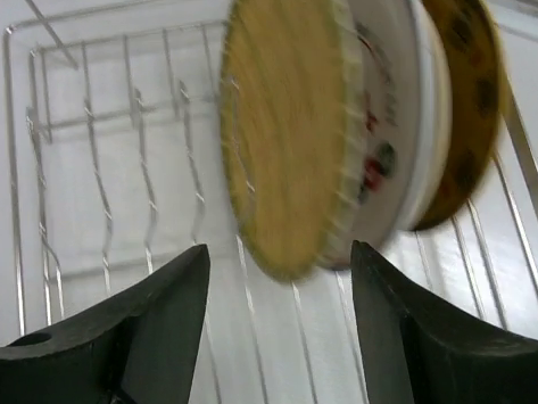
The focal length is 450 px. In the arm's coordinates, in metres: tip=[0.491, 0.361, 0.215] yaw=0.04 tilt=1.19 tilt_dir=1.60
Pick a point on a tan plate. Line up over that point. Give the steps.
Tan plate: pixel (282, 147)
Spot straight below the gripper: (280, 301)
Gap right in the image ≈ 0.001 m
Gap up in the image ≈ 0.067 m
Image right, in the arm's axes = (cos(yaw), sin(yaw)) = (cos(0.04), sin(0.04)) = (0.999, 0.040)
Image up, in the arm's axes = (-sin(yaw), cos(yaw)) = (-0.040, 0.999)
Move = gap right * image right + gap up * image up = 0.001 * (0.999, 0.040) + 0.067 * (-0.040, 0.999) = (-0.002, 0.067) m
Target = tip + move = (0.491, 0.361) + (-0.002, 0.067) = (0.489, 0.428) m
Distance to move = sqrt((-0.002)^2 + 0.067^2) = 0.067 m
Lined up to begin with (within 0.02 m)? 0.067 >= 0.02, so no
